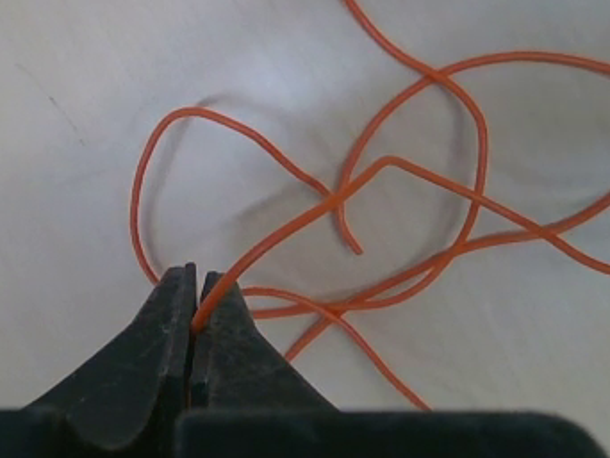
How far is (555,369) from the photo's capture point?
17.8cm

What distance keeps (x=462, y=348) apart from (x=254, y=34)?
92mm

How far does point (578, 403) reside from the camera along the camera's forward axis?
17.9cm

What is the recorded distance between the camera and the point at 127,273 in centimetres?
18.2

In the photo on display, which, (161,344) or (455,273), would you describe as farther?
(455,273)

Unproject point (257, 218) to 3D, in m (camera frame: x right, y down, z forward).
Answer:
(-0.012, -0.003, 0.175)

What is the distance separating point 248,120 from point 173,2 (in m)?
0.033

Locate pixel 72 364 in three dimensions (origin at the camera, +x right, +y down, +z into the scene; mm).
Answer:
(-65, 38, 191)

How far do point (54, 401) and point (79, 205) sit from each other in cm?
10.8

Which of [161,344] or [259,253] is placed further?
[259,253]

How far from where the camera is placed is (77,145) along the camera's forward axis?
0.175 meters

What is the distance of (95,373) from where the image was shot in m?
0.088

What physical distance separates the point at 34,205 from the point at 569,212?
0.438 ft

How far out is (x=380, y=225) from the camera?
6.80 inches

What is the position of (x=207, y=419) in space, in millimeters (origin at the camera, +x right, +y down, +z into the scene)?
(-5, 10, 35)

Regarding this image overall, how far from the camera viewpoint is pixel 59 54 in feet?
0.555

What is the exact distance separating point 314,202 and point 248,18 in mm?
47

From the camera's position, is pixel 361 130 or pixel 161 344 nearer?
pixel 161 344

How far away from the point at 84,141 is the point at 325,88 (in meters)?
0.063

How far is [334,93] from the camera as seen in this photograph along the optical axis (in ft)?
0.543

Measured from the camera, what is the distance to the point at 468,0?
6.22 inches
